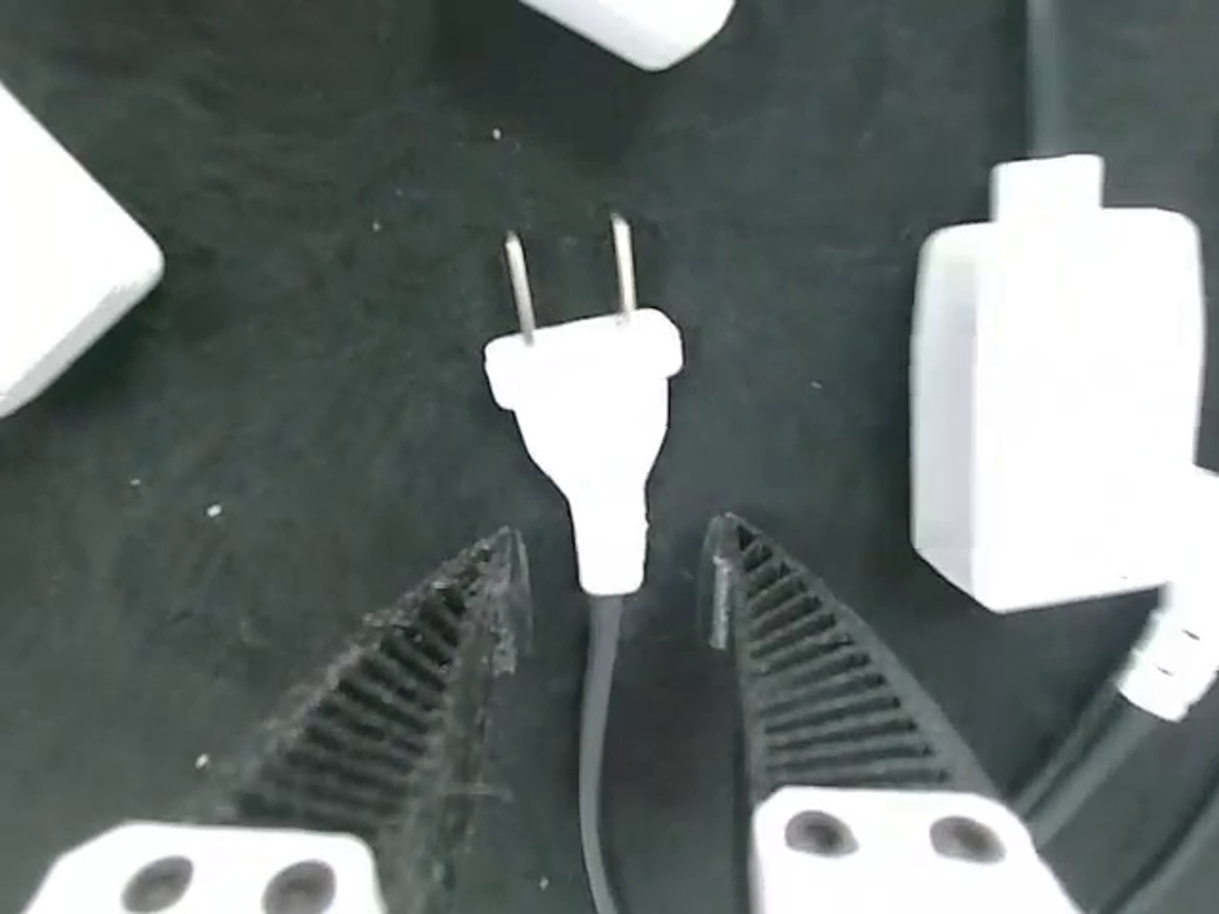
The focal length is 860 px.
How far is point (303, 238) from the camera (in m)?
0.11
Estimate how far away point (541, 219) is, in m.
0.11
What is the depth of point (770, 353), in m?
0.12
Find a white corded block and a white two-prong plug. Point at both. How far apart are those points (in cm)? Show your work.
White corded block: pixel (1056, 347), depth ≈ 10.6 cm
White two-prong plug: pixel (581, 381), depth ≈ 10.8 cm
Gap in the image plane ≈ 5.8 cm
Depth gap = 10.8 − 10.6 = 0.2 cm
Straight-line distance = √(gap in the image plane² + depth gap²) = √(5.8² + 0.2²) = 5.8 cm
